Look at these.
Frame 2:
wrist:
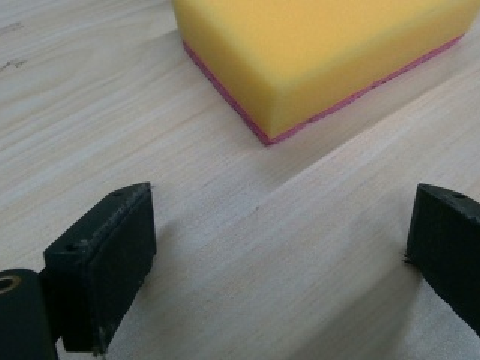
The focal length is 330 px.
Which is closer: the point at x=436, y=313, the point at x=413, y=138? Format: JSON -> {"result": "point at x=436, y=313"}
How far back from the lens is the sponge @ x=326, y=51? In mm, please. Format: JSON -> {"result_mm": 104}
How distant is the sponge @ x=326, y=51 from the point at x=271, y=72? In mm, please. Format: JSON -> {"result_mm": 21}
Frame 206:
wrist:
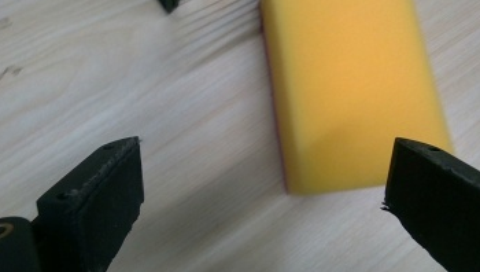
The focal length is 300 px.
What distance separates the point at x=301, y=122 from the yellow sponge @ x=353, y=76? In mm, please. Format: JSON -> {"result_mm": 33}
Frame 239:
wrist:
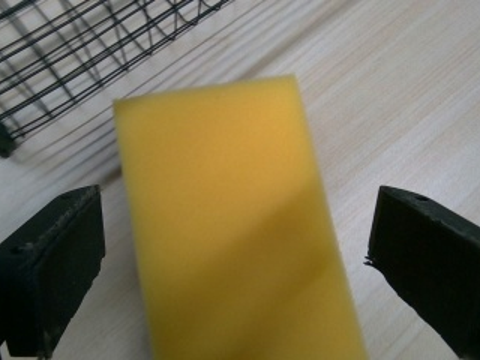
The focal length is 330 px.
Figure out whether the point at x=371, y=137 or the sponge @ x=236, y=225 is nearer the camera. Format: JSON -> {"result": "sponge @ x=236, y=225"}
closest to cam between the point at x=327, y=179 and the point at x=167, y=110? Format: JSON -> {"result": "point at x=167, y=110"}
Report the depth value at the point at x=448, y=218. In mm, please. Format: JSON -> {"result_mm": 79}
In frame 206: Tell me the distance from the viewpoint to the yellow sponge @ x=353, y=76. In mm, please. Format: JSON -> {"result_mm": 133}
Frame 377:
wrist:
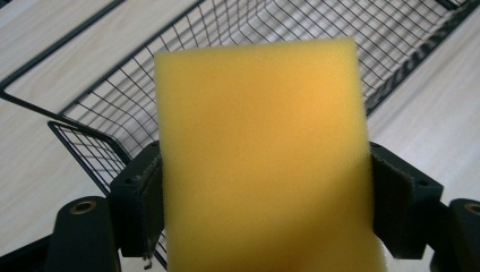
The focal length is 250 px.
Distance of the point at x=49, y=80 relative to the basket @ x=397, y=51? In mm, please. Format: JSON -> {"result_mm": 368}
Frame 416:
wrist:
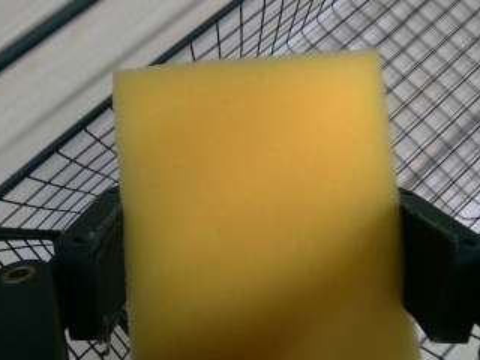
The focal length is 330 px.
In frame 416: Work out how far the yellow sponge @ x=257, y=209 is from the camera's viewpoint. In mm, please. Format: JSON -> {"result_mm": 72}
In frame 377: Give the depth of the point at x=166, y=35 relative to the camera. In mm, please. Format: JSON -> {"result_mm": 265}
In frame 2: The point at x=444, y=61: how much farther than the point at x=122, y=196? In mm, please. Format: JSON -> {"result_mm": 58}
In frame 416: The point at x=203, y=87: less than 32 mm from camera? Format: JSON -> {"result": false}
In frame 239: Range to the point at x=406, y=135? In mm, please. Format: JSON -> {"result_mm": 166}
